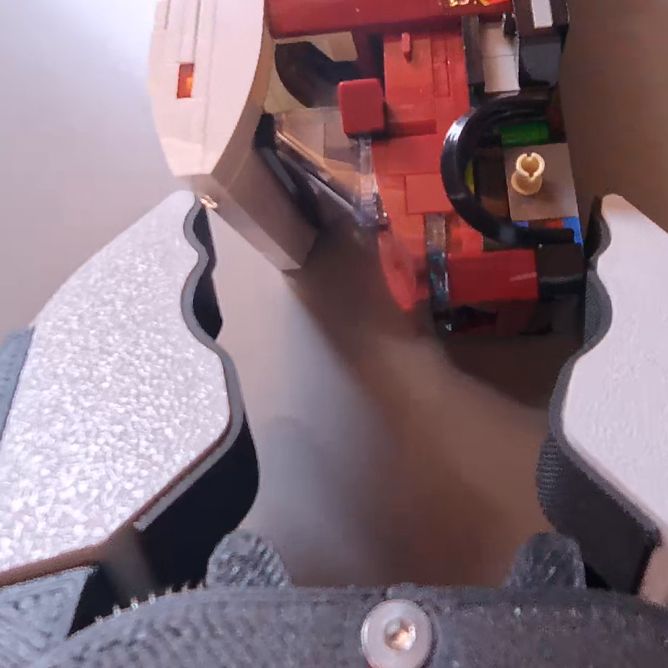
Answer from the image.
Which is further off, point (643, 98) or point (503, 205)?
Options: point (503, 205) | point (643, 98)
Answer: point (643, 98)
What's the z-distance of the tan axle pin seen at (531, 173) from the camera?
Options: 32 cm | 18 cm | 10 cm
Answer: 10 cm
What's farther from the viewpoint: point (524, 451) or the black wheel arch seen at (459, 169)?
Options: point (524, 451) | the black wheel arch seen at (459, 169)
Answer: point (524, 451)
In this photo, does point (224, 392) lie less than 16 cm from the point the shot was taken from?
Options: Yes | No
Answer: Yes
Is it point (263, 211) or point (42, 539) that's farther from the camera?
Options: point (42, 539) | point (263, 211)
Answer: point (263, 211)
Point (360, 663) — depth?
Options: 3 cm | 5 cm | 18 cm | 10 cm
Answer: 5 cm
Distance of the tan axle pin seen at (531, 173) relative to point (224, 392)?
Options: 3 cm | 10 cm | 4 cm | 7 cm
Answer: 7 cm
